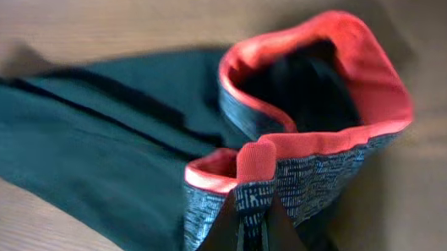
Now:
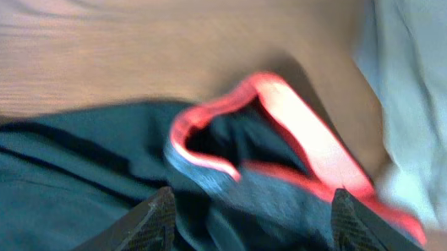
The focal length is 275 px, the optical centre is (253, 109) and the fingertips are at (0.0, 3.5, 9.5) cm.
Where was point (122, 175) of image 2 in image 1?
[176, 128]
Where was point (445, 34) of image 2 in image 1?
out of view
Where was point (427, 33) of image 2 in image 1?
out of view
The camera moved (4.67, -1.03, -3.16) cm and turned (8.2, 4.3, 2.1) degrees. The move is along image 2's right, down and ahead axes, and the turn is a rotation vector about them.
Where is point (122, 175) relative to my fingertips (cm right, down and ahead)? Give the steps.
Match in image 1: (176, 128)
Lens distortion: small
With the camera's turn undone = (176, 128) rotated by (-8.2, -4.3, -2.1) degrees = (153, 173)
Shift in x = 153 - 122 = 31 px
Pixels from centre = 153 - 253 = -100 px
Depth = (focal length * move right - pixels from centre * move ahead) / shift = (275 * 4.67 - (-100) * (-3.16)) / 31 = (1284.25 - 316) / 31 = 968.25 / 31 = 31.2 cm
Right of the camera = (x - centre x) * depth / focal length = (122 - 253) * 31.2 / 275 = -14.9 cm
Down from the camera = (y - centre y) * depth / focal length = (175 - 109) * 31.2 / 275 = 7.5 cm
Offset = (right, down, depth) - fingertips = (-14.9, 7.5, 31.2) - (0.0, 3.5, 9.5) = (-14.9, 4.0, 21.7) cm
Would closing now pinch that exact spot? no
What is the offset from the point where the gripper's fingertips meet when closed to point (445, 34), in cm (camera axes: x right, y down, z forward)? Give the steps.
Match in image 1: out of view, so can't triangulate
Estimated depth ~ 22.5 cm
Right of the camera ~ 15.9 cm
Down from the camera ~ -6.2 cm
Offset = (right, down, depth) - fingertips = (15.9, -6.2, 22.5) - (0.0, 3.5, 9.5) = (15.9, -9.7, 13.0) cm
Would closing now pinch that exact spot? no
